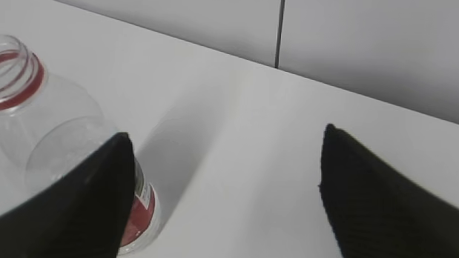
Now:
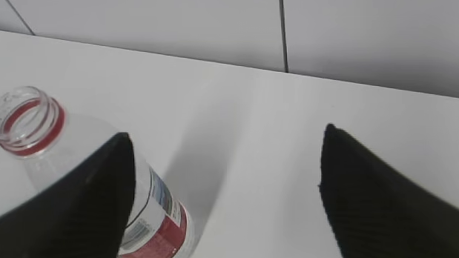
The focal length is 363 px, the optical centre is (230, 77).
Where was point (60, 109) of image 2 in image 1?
[40, 66]
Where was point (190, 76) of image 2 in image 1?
[178, 57]
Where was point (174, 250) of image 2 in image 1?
[138, 232]
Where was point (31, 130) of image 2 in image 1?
[4, 83]
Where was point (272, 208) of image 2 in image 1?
[244, 203]
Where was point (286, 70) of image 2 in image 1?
[276, 66]
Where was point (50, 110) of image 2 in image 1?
[28, 66]
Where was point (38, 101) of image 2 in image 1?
[17, 54]
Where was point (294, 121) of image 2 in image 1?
[278, 119]
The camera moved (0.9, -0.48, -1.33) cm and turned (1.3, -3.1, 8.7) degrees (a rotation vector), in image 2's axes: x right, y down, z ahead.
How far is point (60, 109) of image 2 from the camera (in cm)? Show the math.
In image 1: (40, 66)
Lens distortion: small
With the camera's turn undone = (40, 66) rotated by (-1.3, 3.1, -8.7) degrees = (65, 101)
Disparity in y = 101 - 109 = -8 px, too small to triangulate
Depth by eye ≈ 18.5 cm
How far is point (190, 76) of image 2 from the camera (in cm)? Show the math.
In image 1: (178, 57)
Lens distortion: small
With the camera's turn undone = (178, 57) rotated by (-1.3, 3.1, -8.7) degrees = (196, 72)
Disparity in x = 196 - 190 = 6 px, too small to triangulate
Depth by eye ≈ 46.6 cm
